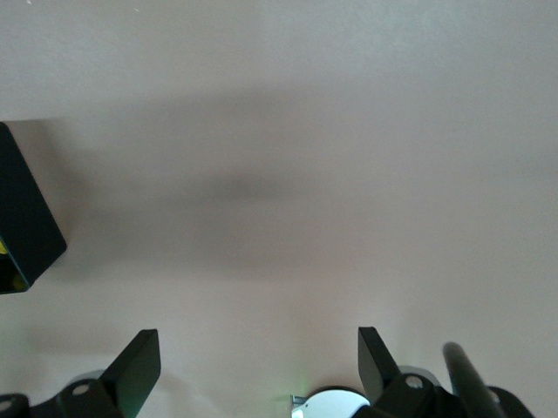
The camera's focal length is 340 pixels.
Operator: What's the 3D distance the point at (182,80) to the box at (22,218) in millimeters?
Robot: 312
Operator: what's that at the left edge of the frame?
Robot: a black box-like object
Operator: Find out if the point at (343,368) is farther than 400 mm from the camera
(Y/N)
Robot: Y
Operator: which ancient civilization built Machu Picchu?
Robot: the Inca
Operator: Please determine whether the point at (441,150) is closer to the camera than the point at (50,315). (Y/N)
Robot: Y
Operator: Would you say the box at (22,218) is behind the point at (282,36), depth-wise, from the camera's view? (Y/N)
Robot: Y
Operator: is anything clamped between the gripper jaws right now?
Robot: no, the jaws are open
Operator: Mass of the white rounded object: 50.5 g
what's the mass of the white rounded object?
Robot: 50.5 g
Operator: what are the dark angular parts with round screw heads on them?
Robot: the gripper's fingers
